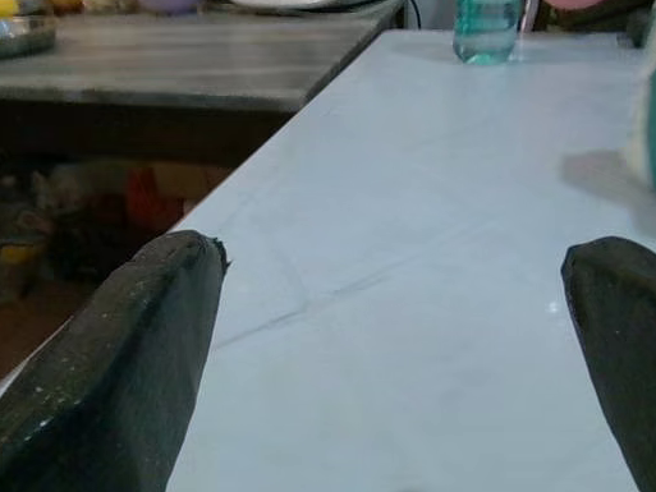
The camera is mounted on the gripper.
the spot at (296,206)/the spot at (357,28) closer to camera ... spot at (296,206)
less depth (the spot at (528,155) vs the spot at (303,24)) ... spot at (528,155)
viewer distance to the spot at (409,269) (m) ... 0.234
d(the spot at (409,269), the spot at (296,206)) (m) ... 0.084
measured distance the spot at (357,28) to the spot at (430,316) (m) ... 0.598
